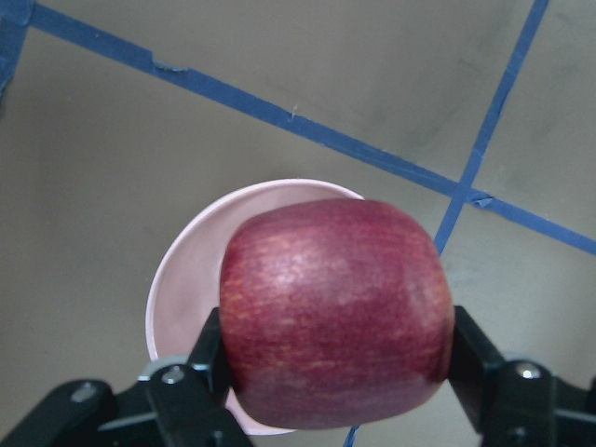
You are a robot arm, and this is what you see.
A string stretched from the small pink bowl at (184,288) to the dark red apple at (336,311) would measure 108 millimeters.
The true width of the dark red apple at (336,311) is 70 millimeters.
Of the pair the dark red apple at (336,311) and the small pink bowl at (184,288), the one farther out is the small pink bowl.
